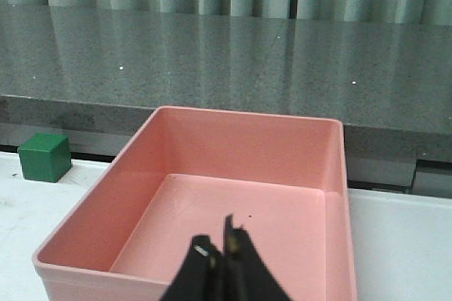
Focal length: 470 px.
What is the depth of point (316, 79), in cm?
74.7
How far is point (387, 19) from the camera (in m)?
1.136
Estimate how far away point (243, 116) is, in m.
0.591
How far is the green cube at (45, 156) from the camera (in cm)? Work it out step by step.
Real size ~ 6.5 cm
Endpoints: (45, 134), (45, 180)
Size in the image = 180 - 134 = 46 px
Distance = focal length * real size / size in the image = 470 * 6.5 / 46 = 66.4 cm
